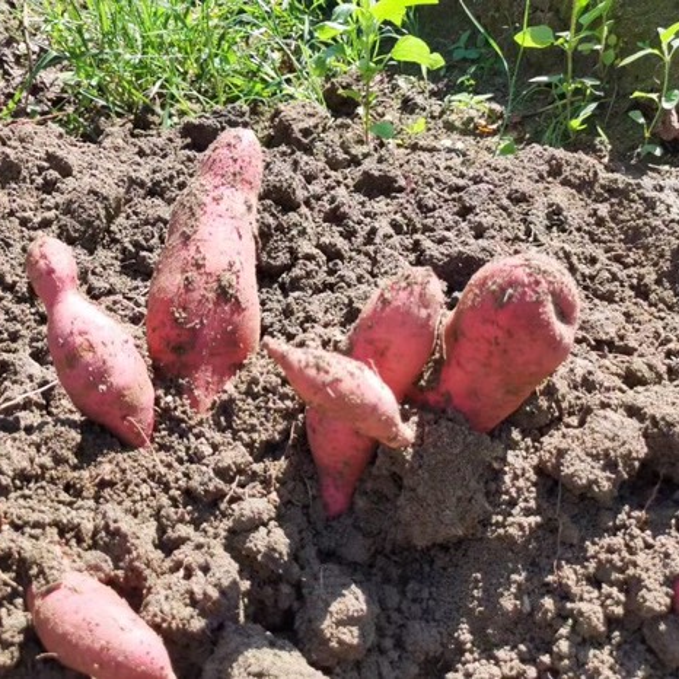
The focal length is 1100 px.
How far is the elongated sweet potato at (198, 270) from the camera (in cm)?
66.2
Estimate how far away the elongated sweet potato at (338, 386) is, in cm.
56.6
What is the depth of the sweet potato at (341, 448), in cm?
60.3
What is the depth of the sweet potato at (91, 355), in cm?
62.6
